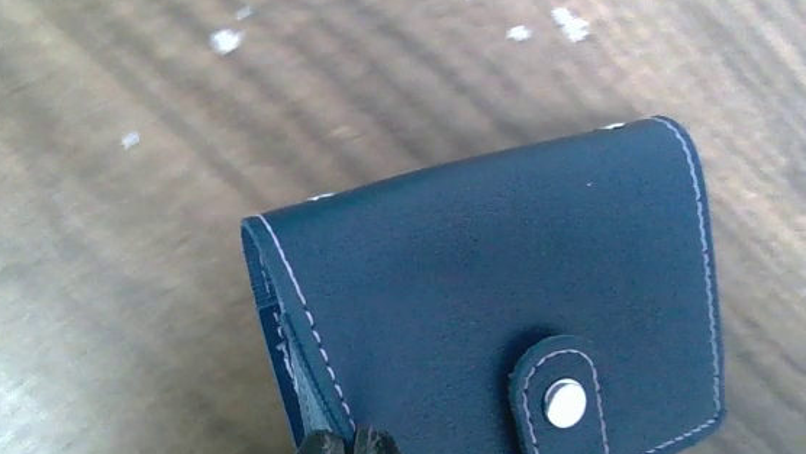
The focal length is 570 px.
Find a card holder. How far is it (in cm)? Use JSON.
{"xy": [508, 311], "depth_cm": 10.3}
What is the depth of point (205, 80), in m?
0.12
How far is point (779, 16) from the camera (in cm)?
16.8
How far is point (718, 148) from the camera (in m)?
0.16
